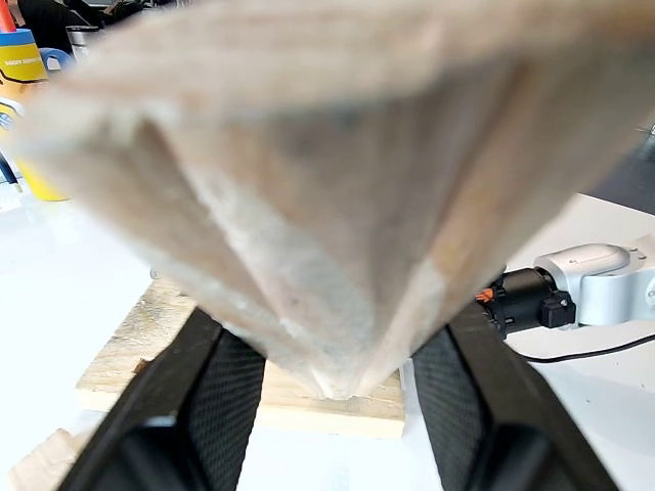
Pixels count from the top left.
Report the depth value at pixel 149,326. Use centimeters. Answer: About 26.6 cm.
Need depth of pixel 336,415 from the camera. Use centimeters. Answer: About 22.3 cm.
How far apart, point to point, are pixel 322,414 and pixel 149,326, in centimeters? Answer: About 16.5 cm.
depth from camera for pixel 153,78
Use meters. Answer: About 0.055 m.
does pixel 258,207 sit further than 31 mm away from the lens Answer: Yep.
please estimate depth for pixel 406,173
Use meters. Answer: About 0.045 m.
